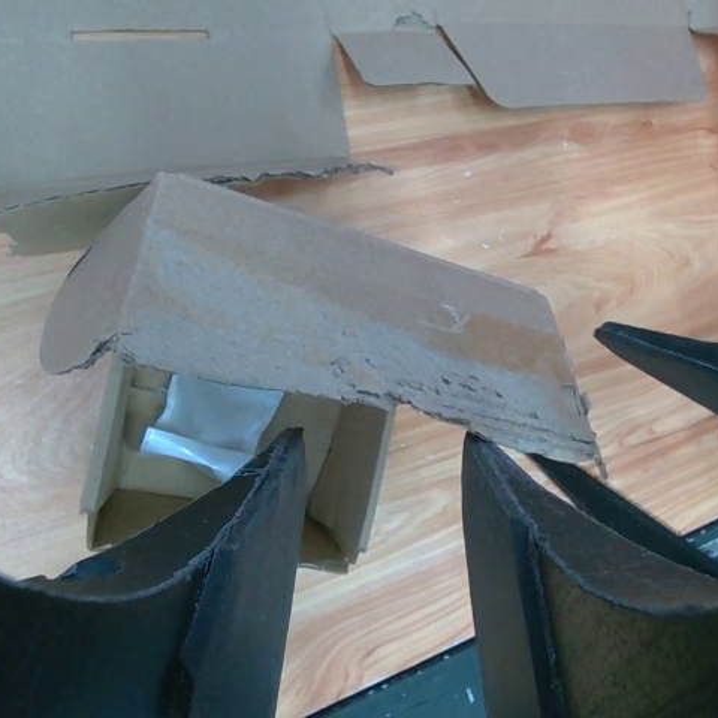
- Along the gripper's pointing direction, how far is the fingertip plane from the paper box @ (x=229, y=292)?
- approximately 0.013 m
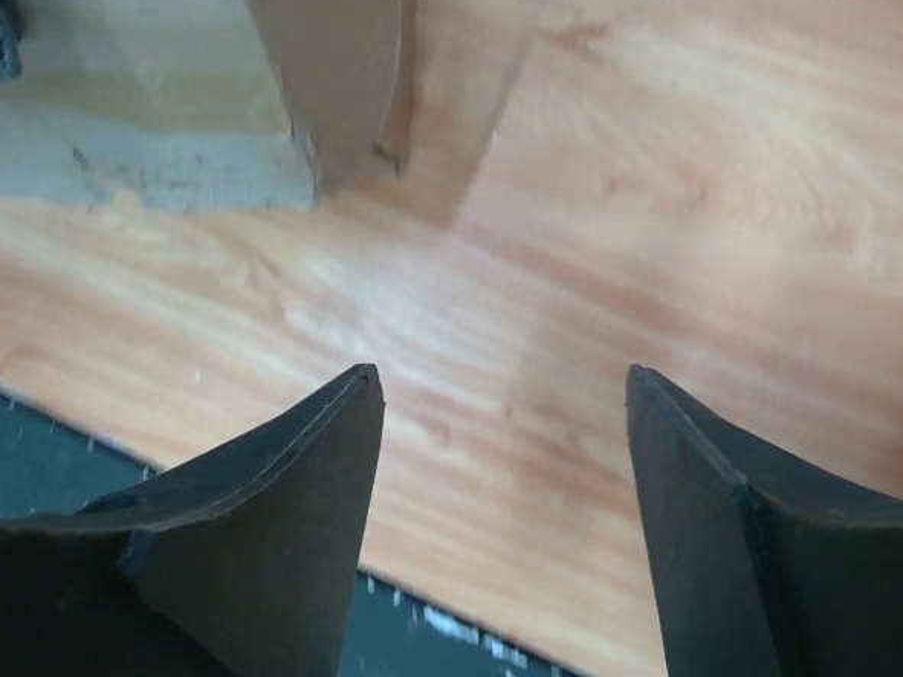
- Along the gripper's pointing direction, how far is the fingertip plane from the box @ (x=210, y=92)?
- approximately 0.052 m
